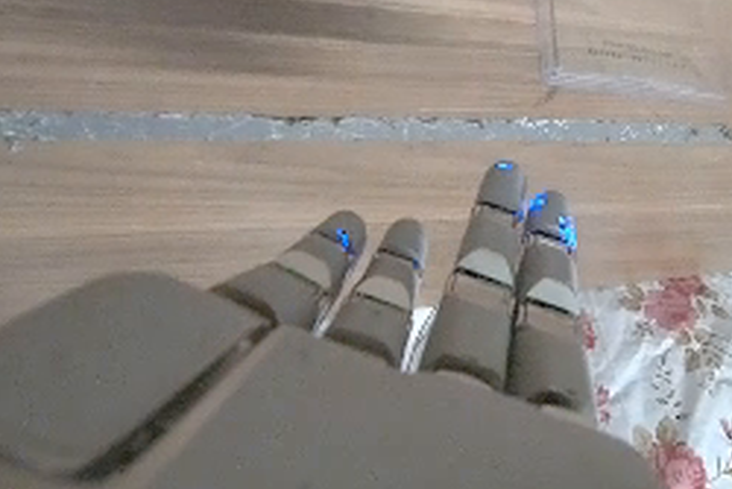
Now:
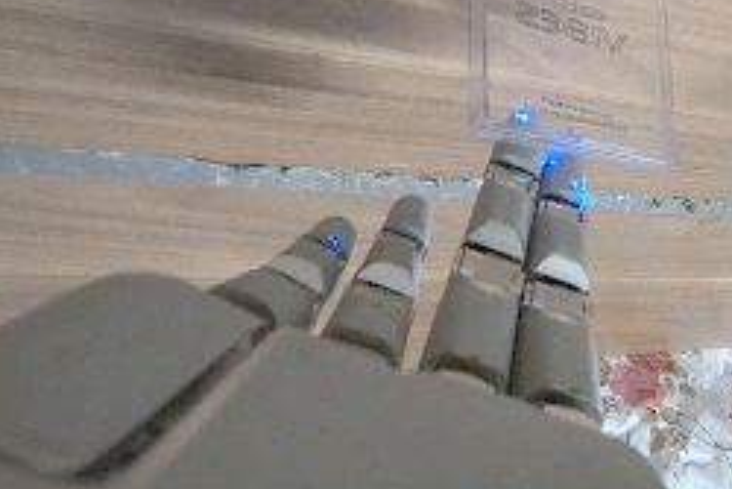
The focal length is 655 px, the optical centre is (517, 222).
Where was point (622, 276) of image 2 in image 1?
[657, 206]
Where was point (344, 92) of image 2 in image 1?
[395, 41]
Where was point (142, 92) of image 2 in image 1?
[202, 53]
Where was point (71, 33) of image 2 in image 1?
[136, 0]
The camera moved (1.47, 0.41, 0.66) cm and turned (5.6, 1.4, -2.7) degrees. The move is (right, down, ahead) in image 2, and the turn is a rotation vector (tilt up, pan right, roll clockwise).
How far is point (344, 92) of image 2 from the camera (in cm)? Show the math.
In image 1: (395, 41)
Lens distortion: small, but non-square pixels can throw off triangulation
Estimated depth ≈ 24.1 cm
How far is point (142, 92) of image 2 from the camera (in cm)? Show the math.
In image 1: (202, 53)
Lens distortion: small, but non-square pixels can throw off triangulation
Estimated depth ≈ 22.0 cm
